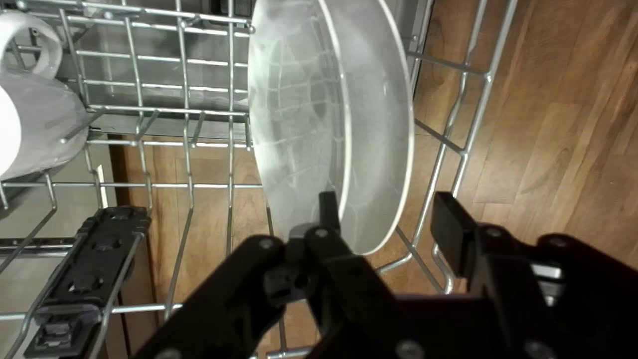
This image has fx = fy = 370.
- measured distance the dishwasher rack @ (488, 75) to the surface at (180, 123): 634mm
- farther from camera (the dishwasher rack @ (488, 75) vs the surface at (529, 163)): The surface at (529, 163)
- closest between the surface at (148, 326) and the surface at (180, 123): The surface at (180, 123)
